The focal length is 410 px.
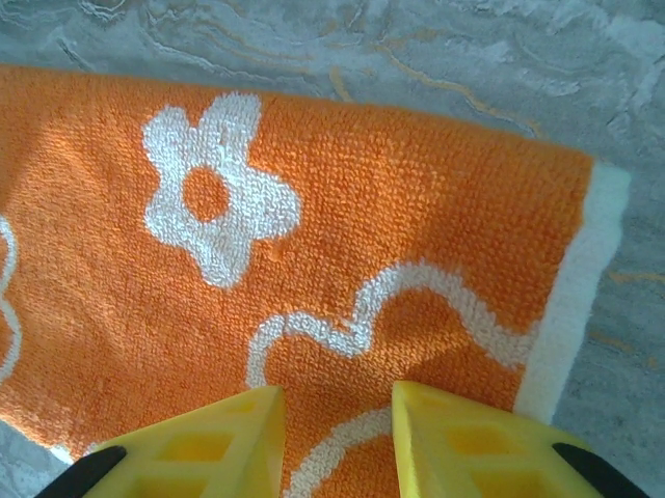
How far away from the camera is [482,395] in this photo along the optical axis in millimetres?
88

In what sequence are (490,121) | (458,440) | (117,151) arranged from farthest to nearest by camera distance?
(117,151)
(490,121)
(458,440)

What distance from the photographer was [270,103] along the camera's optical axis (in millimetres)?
103

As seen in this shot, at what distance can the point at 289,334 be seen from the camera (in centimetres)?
10.5

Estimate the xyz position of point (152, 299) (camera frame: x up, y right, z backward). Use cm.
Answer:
(-1.5, -5.5, -12.2)

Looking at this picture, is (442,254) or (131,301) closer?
(442,254)

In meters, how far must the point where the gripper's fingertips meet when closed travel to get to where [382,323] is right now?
0.021

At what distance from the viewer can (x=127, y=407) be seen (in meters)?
0.127

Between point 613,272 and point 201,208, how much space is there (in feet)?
0.339

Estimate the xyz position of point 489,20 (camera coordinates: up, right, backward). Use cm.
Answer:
(5.4, 3.7, -9.4)

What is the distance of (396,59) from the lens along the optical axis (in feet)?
0.339

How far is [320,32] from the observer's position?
0.110 meters

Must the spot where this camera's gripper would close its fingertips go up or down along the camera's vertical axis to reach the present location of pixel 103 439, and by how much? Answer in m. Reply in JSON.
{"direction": "down", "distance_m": 0.025}

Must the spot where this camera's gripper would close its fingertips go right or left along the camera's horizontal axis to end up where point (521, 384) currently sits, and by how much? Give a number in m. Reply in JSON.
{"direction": "right", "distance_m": 0.039}

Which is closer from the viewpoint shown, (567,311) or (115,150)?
(567,311)

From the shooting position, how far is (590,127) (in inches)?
3.50

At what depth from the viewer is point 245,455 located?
0.062 meters

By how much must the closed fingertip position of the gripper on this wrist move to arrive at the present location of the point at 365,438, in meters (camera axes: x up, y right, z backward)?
(-0.011, 0.007, -0.007)

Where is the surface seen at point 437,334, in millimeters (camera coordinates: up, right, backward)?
(-19, 23, -91)

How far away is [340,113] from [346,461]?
87 millimetres

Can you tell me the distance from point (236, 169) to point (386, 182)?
0.040 meters

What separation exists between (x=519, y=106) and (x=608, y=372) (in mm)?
65

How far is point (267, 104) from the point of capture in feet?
0.338

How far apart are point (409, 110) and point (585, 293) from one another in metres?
0.056

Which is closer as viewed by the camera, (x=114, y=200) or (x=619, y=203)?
(x=619, y=203)

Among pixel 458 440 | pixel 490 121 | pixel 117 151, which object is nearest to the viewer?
pixel 458 440

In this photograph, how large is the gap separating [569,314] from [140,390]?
0.395ft
